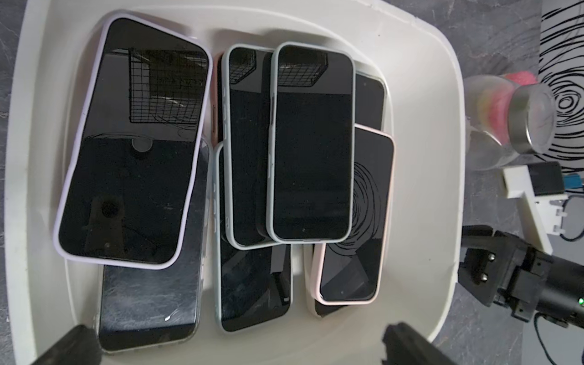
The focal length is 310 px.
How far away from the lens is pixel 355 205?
0.978 ft

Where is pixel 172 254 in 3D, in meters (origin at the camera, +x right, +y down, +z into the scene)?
(-0.079, 0.044, 0.193)

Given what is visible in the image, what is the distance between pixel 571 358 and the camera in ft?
2.065

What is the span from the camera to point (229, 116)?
0.223 m

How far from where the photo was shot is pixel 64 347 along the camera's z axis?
0.074 meters

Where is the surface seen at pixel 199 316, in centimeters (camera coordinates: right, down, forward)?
(-7.3, 9.7, 23.3)

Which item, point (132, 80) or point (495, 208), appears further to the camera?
point (495, 208)

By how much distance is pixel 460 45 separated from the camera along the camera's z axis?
0.460 metres

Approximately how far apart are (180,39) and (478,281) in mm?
374

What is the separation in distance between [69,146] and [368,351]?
0.277 m

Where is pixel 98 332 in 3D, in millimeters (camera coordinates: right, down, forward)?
(-131, 95, 192)

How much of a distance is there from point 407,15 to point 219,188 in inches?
7.89

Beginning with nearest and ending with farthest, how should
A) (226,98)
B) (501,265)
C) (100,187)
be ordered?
(100,187) < (226,98) < (501,265)

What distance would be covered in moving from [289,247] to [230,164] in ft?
0.312

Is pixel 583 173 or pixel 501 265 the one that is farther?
pixel 583 173

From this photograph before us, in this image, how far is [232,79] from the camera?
0.732 ft

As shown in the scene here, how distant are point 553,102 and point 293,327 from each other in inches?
13.82

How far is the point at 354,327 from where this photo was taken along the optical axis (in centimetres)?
31.0

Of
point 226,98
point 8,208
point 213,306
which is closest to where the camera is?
point 8,208

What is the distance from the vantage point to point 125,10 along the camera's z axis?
0.597 ft

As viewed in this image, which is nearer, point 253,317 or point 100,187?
point 100,187

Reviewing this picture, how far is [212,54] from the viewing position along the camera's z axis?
229 mm

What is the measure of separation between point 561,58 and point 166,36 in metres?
0.727
